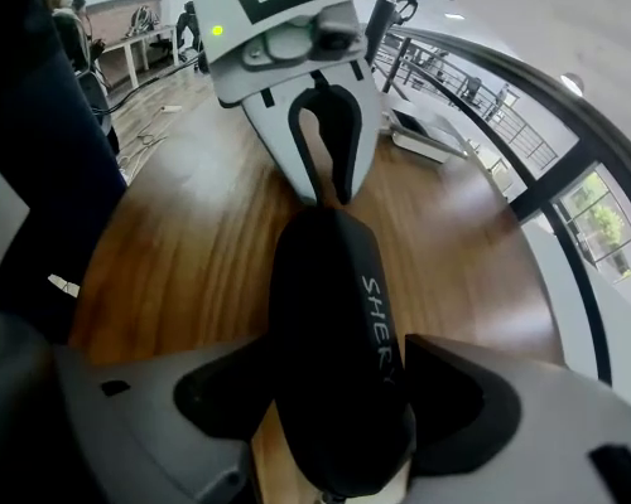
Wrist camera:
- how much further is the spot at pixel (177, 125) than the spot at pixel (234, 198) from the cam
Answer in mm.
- 40 mm
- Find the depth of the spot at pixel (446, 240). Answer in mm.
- 192 mm
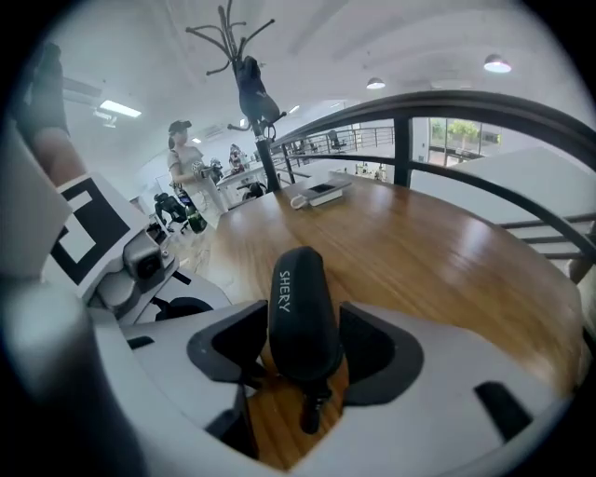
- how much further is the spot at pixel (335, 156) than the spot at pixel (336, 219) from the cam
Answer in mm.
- 511 mm
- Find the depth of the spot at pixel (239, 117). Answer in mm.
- 3880 mm
